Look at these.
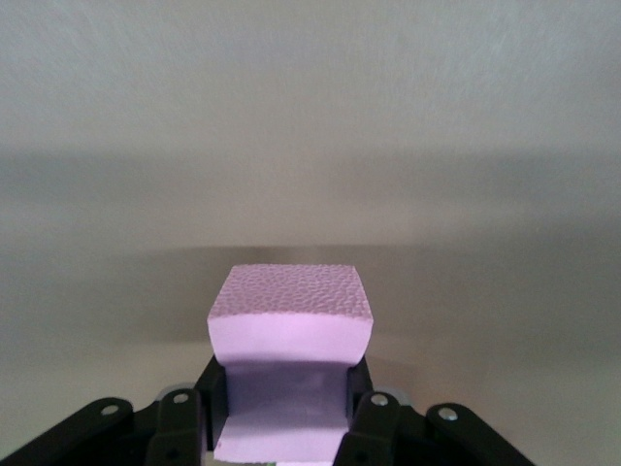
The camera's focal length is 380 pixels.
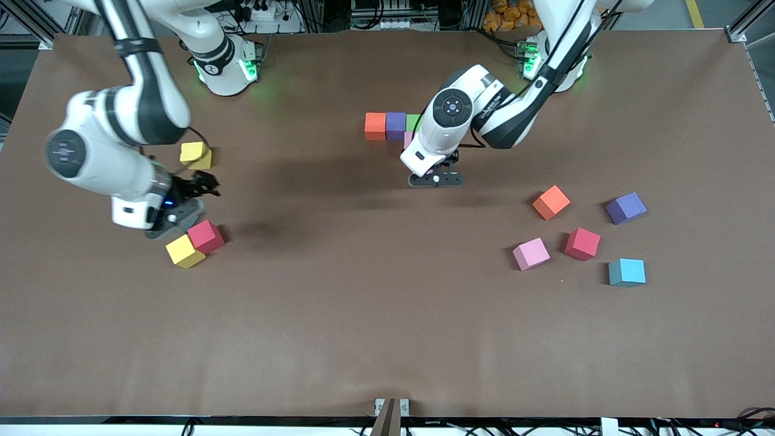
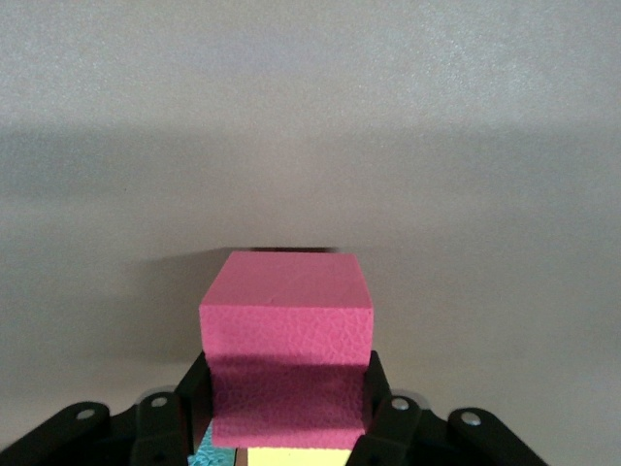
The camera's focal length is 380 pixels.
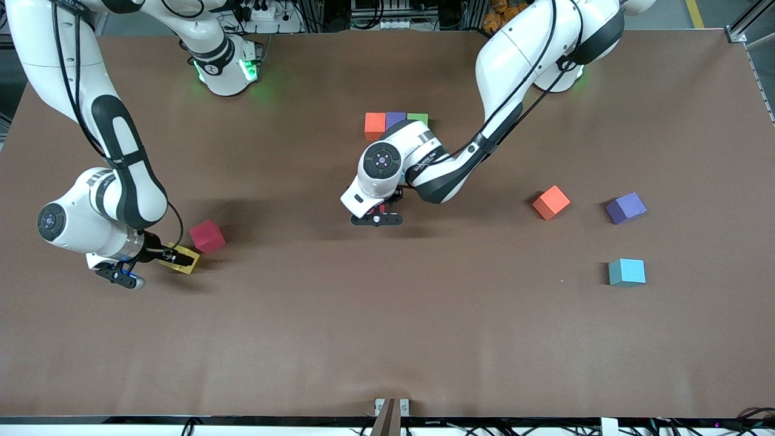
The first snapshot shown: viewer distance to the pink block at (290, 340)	14.0 cm
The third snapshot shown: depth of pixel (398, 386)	23.2 cm
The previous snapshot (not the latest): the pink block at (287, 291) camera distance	14.1 cm
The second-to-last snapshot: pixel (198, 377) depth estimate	13.2 cm
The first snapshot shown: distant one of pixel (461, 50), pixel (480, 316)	Pixel (480, 316)
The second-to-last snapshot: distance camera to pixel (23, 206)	17.5 cm
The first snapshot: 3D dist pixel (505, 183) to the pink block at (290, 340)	18.8 cm
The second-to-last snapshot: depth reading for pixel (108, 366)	20.6 cm
